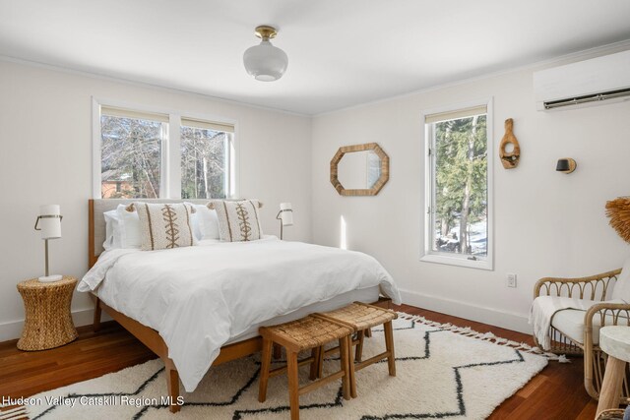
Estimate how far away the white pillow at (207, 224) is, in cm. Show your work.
Opposite edges: (205, 205), (210, 239)
Real size ≈ 36.5 cm
Size in pixels = √((210 - 205)² + (239 - 205)²) = 34 px
Focal length ≈ 380 px
Depth = focal length · real size / size in pixels = 380 · 36.5 / 34 = 407.9 cm
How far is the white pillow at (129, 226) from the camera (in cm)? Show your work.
Opposite edges: (125, 205), (128, 248)
Real size ≈ 38.6 cm
Size in pixels = √((128 - 125)² + (248 - 205)²) = 43 px
Depth = focal length · real size / size in pixels = 380 · 38.6 / 43 = 341.1 cm
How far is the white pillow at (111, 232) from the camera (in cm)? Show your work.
Opposite edges: (110, 210), (110, 249)
Real size ≈ 36.3 cm
Size in pixels = 249 - 210 = 39 px
Depth = focal length · real size / size in pixels = 380 · 36.3 / 39 = 353.7 cm
